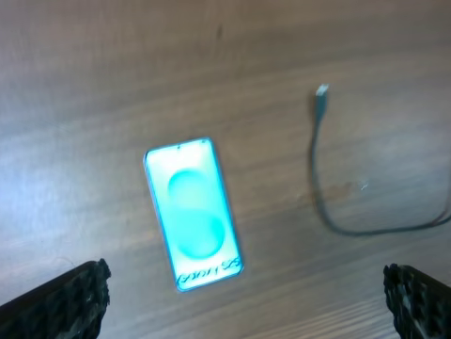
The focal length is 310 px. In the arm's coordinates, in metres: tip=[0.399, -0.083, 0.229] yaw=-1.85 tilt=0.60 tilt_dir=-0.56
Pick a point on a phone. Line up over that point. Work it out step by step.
Phone: at (179, 164)
Where the gripper would land: (210, 228)
Offset right in the image ≈ -0.033 m
Offset up in the image ≈ 0.064 m
Image right, in the arm's axes = (cos(yaw), sin(yaw)) = (cos(-1.85), sin(-1.85)) = (-0.276, -0.961)
Image up, in the arm's axes = (-sin(yaw), cos(yaw)) = (0.961, -0.276)
Move = offset right × image right + offset up × image up = -0.033 × (-0.276, -0.961) + 0.064 × (0.961, -0.276) = (0.071, 0.014) m
New position = tip + move = (0.399, -0.083) + (0.071, 0.014) = (0.470, -0.069) m
Length of the move = √(0.071² + 0.014²) = 0.072 m
Lined up before moving (within 0.02 m)? 0.072 ≥ 0.02, so no
